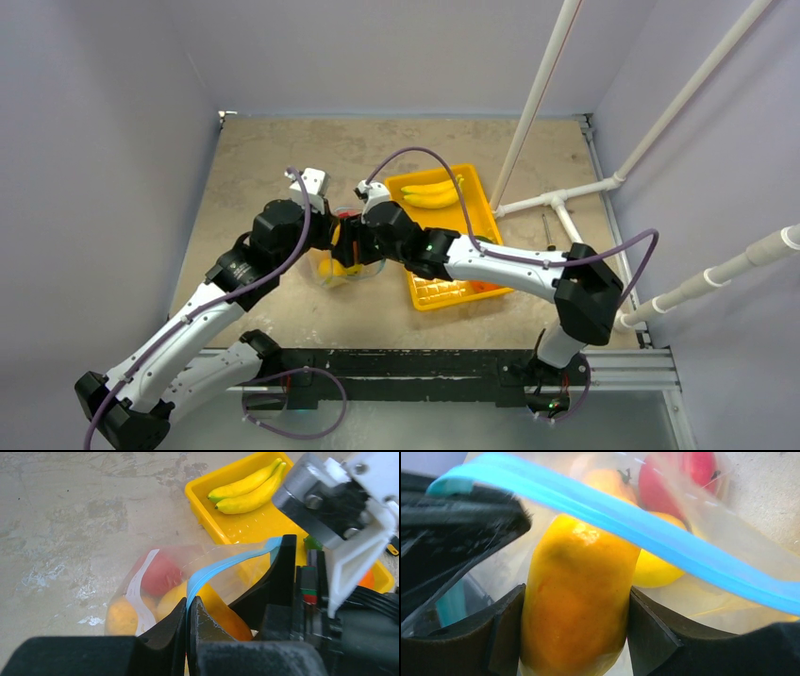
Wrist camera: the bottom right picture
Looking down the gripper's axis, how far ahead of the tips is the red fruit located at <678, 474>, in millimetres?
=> 169 mm
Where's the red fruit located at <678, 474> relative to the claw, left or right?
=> right
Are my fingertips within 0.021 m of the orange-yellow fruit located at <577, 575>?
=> no
